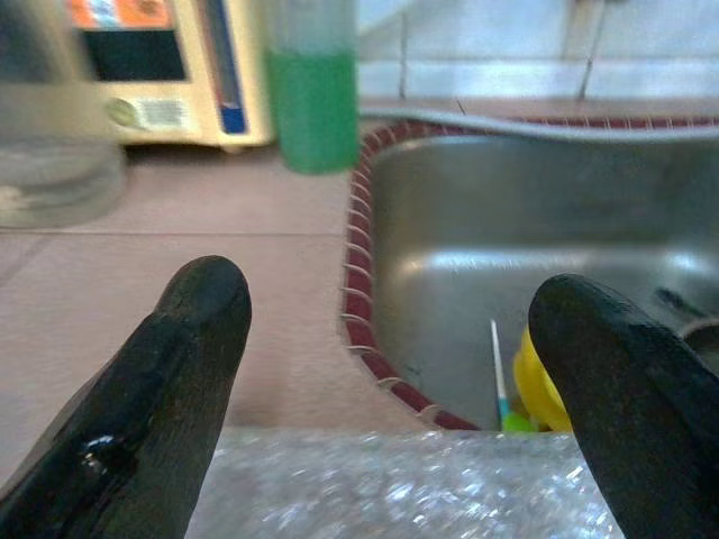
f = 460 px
As far as I can tell, the spot at (x=210, y=289) is nine centimetres from the camera.
Between the spot at (x=463, y=82) and the spot at (x=533, y=514), the one lying at greater depth is the spot at (x=463, y=82).
Checking the spot at (x=379, y=166) against the spot at (x=88, y=58), the one with less depth is the spot at (x=88, y=58).
The distance from the camera to the spot at (x=36, y=247) is twenty-six centimetres.
The range from the camera to the spot at (x=203, y=207) is thirty centimetres.
From the spot at (x=88, y=58) to the spot at (x=36, y=247) it is thirteen centimetres.
The actual distance between the spot at (x=463, y=82) and the spot at (x=379, y=166) is close to sixteen centimetres.
Going straight from the spot at (x=203, y=207) to the spot at (x=210, y=289) covers twenty-three centimetres.
